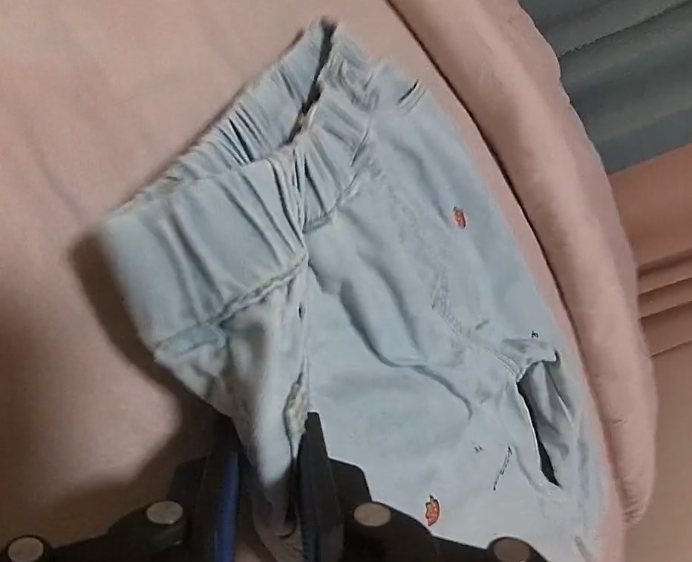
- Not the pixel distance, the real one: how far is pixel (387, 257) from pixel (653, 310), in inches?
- 65.4 in
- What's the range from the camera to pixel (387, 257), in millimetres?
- 210 mm
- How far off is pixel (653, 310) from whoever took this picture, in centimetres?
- 141.8 cm
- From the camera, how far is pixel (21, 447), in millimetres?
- 85 mm
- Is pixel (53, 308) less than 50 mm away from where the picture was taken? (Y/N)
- N
